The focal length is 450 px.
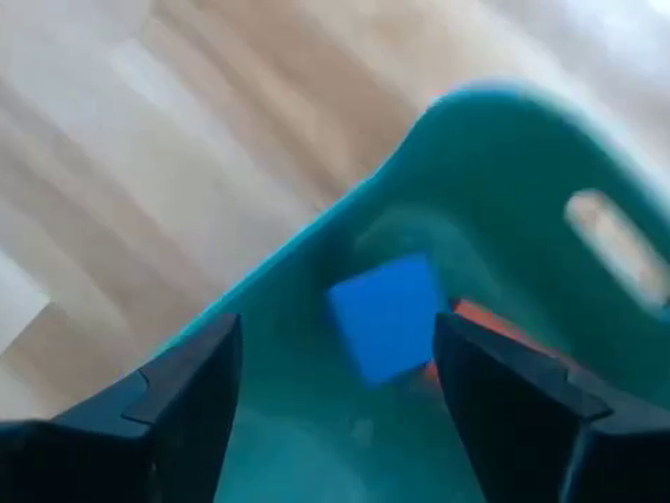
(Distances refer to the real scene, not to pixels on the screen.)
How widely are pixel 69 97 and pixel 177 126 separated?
0.157 feet

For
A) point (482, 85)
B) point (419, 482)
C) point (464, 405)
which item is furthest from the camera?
point (482, 85)

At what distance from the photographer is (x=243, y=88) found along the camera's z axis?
0.638ft

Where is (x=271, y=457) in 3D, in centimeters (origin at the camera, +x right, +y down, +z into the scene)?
(-2.6, 8.3, 18.2)

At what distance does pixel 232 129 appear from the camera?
0.19 meters

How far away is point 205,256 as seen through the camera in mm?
187

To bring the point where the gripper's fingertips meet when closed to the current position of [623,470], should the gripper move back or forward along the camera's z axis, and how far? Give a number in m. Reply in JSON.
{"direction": "back", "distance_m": 0.055}

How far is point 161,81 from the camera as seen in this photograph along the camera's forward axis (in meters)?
0.19

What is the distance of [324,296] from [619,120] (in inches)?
6.24

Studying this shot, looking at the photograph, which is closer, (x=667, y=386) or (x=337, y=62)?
(x=667, y=386)

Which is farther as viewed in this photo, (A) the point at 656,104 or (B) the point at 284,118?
(A) the point at 656,104

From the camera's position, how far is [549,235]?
0.17 m

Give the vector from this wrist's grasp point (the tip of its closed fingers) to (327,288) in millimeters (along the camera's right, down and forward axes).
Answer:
(-6, -3, 77)

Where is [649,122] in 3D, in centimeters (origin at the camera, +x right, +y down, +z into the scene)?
(14.4, -6.0, 21.9)

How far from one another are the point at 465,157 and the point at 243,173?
0.09 meters

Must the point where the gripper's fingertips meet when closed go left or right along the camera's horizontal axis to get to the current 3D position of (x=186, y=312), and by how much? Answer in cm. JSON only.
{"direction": "left", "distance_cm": 6.4}

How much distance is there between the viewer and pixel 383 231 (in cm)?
19.2

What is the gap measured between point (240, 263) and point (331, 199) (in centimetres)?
4.7

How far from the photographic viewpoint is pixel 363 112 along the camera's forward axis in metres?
0.20

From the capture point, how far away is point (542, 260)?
0.18 meters

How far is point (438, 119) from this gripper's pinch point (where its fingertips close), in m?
0.07

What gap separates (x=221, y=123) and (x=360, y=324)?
0.11 m

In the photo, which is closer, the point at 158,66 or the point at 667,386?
the point at 667,386

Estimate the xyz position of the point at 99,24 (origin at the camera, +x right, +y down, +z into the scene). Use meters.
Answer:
(-0.102, -0.098, 0.188)

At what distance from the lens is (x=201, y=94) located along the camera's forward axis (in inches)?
7.54

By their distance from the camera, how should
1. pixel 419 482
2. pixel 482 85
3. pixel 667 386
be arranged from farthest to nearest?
pixel 482 85 → pixel 419 482 → pixel 667 386
